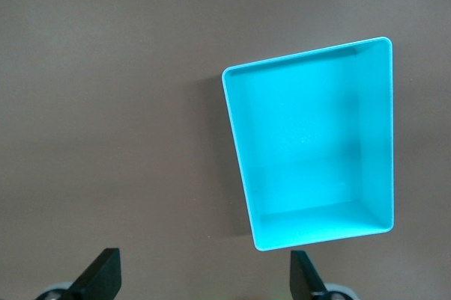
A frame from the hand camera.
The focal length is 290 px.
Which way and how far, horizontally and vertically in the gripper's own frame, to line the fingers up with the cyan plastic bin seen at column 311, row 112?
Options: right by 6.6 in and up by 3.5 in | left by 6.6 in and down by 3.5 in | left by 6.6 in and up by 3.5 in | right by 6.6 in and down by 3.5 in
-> right by 6.6 in and up by 3.5 in
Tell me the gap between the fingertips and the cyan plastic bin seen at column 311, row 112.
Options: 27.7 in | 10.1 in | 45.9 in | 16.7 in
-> 16.7 in
